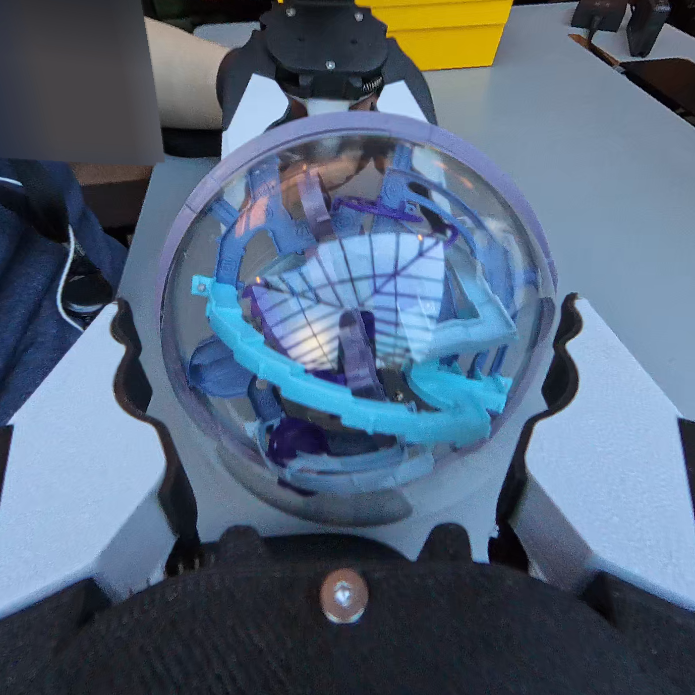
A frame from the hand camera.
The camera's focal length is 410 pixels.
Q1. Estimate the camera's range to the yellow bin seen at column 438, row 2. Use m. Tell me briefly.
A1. The yellow bin seen at column 438, row 2 sits 0.446 m from the camera.

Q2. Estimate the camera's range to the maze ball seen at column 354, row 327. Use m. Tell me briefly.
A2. The maze ball seen at column 354, row 327 sits 0.123 m from the camera.

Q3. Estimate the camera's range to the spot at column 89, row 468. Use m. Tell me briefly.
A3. The spot at column 89, row 468 sits 0.073 m from the camera.

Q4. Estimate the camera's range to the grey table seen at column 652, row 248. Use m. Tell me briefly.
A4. The grey table seen at column 652, row 248 sits 0.315 m from the camera.

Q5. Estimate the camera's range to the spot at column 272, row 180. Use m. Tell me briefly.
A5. The spot at column 272, row 180 sits 0.128 m from the camera.

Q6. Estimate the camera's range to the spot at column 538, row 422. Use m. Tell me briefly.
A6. The spot at column 538, row 422 sits 0.079 m from the camera.

